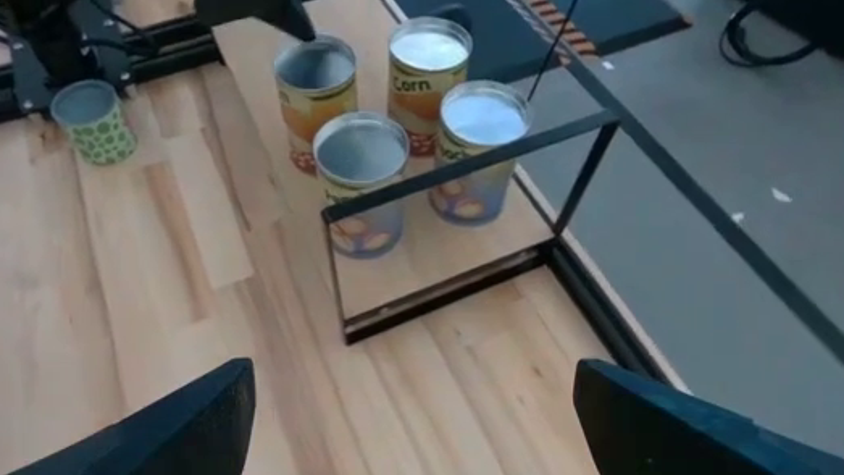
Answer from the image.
Tell me how far the end effector's fingertips are from the carried can at 486,120. -> 32.0 cm
